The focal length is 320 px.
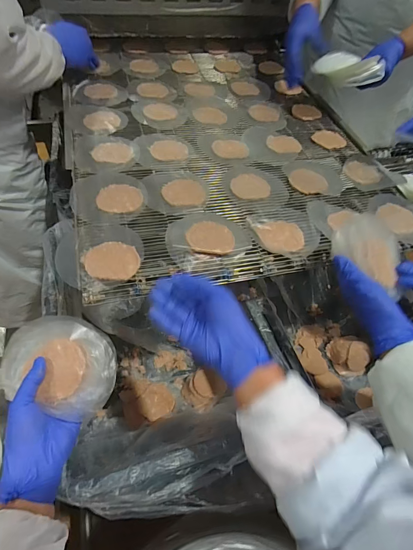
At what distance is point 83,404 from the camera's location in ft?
1.241

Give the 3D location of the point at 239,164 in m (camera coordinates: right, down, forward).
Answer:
(0.065, -0.215, 0.621)

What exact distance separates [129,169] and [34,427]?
17.08 inches

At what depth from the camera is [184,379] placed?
71.8 cm

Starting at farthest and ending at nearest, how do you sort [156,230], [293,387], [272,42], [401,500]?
[272,42], [156,230], [293,387], [401,500]

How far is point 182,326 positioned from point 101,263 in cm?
15.7

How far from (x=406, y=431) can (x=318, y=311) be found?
0.555 m

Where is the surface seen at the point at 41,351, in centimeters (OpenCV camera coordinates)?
(-20.3, 9.3, 39.2)

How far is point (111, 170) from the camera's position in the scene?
0.575 metres

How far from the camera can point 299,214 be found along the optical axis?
1.790ft

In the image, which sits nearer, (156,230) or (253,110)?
(156,230)

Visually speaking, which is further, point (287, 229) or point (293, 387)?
point (287, 229)

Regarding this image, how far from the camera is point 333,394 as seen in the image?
2.326 feet

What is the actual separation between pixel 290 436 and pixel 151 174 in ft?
1.556

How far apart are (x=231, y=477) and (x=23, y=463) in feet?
0.881

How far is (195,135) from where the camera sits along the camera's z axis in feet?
2.161

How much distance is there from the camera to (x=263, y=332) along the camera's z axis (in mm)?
529

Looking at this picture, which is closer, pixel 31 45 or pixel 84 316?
pixel 31 45

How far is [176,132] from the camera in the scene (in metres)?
0.680

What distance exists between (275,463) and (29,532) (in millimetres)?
227

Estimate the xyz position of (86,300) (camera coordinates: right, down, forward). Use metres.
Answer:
(-0.161, 0.034, 0.428)

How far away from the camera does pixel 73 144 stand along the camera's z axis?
0.610m

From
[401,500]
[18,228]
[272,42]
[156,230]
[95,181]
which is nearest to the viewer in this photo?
[401,500]
